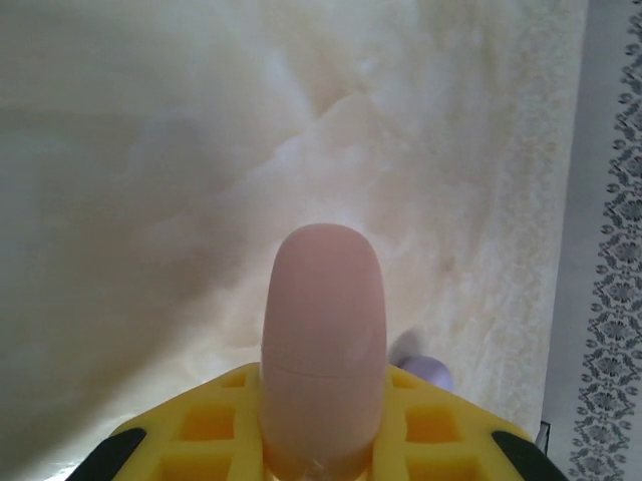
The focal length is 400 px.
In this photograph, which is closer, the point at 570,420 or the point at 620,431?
the point at 620,431

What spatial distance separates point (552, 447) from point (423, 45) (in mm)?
746

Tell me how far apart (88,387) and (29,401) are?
0.43 inches

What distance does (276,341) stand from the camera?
2.37 inches

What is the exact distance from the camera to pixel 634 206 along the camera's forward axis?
53.3 cm

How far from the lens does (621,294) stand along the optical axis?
56.2 cm

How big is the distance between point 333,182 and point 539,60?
294 millimetres

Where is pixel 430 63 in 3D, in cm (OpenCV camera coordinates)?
(5.5, -8.5, 18.5)

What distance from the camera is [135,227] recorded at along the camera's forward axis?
0.291ft

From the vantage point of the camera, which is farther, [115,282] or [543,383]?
[543,383]

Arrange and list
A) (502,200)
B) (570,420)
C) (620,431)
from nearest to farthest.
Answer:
(502,200) < (620,431) < (570,420)

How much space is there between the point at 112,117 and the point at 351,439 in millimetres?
77

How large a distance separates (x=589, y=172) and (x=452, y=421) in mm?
630

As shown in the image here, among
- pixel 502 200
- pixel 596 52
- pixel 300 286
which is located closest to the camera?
pixel 300 286

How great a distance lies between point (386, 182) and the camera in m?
0.17

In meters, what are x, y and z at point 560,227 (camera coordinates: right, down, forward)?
(0.315, -0.020, 0.500)

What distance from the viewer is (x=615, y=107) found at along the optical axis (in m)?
0.53

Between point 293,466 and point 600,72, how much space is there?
2.193ft

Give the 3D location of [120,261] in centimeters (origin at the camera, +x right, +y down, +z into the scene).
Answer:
(-4.3, 0.4, 8.7)

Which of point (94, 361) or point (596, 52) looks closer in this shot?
point (94, 361)

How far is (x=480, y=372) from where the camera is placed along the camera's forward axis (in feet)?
1.02

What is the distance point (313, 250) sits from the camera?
6.7cm

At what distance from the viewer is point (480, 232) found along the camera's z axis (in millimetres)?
270
